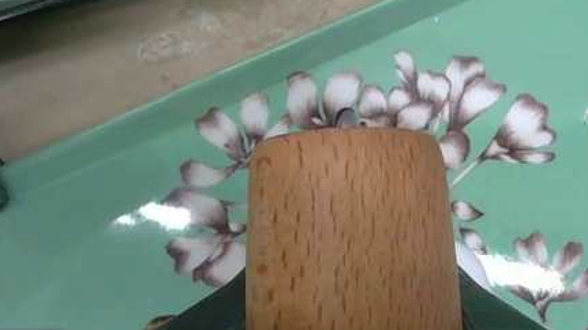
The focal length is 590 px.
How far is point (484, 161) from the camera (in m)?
0.27
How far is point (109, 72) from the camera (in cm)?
26.6
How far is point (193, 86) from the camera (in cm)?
25.8
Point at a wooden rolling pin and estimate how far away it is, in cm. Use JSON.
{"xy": [349, 282], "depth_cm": 8.1}
